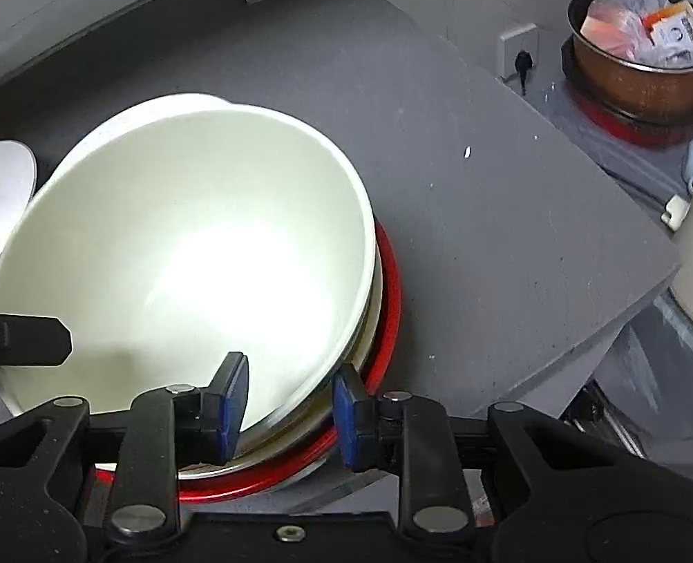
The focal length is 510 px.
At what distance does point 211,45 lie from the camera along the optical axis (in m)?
0.454

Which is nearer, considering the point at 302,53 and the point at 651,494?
the point at 651,494

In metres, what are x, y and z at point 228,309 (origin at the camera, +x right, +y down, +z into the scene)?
(-0.047, 0.012, 0.201)

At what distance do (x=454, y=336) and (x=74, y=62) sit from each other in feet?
1.575

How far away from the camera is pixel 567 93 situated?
2.156 feet

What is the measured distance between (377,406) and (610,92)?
2.097ft

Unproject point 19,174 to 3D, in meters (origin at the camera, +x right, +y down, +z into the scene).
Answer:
(-0.274, -0.088, 0.359)

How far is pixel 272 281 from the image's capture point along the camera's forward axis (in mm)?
199

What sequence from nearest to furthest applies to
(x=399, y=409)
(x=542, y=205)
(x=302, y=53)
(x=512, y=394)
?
(x=399, y=409)
(x=512, y=394)
(x=542, y=205)
(x=302, y=53)

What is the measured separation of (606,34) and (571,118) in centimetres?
13.2

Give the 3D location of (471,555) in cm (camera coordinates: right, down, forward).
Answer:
(1.6, 3.3, 5.4)

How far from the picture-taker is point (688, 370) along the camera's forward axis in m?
0.467

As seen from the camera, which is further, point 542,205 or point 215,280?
point 542,205

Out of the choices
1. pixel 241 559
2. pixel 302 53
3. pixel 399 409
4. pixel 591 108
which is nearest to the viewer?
pixel 241 559

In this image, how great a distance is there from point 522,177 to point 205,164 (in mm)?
202

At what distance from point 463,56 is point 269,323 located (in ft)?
0.972

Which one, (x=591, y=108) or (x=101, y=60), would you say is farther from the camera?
(x=591, y=108)

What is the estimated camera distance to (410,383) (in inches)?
9.79

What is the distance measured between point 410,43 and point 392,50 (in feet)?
0.061

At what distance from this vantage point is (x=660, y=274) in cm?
25.2

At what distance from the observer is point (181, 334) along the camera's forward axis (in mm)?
198

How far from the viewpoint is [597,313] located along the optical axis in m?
0.249

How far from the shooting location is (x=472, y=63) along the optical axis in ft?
1.217
